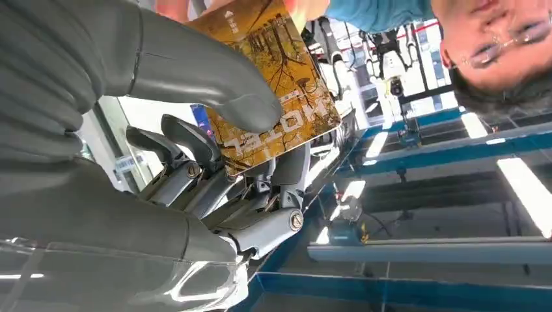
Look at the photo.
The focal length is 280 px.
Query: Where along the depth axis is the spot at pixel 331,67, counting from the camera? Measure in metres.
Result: Estimated at 2.149 m.
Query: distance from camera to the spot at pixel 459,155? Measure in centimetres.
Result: I'd say 358.4 cm.
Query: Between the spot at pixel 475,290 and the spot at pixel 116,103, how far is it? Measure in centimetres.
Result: roughly 361.0 cm
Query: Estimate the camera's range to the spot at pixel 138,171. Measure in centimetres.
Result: It's about 324.6 cm away.
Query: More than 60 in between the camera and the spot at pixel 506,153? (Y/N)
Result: Y
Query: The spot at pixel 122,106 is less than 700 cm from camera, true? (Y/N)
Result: Y
